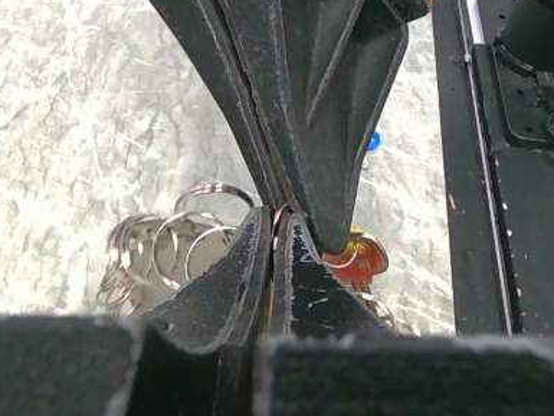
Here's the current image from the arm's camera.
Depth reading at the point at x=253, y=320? 3.2 inches
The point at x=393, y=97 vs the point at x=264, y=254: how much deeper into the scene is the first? 11.9 inches
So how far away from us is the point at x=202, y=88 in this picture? 16.2 inches
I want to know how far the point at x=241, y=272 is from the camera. 4.0 inches
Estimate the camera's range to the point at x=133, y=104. 15.7 inches
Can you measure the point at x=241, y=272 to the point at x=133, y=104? 12.7 inches
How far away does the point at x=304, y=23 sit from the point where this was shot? 6.1 inches
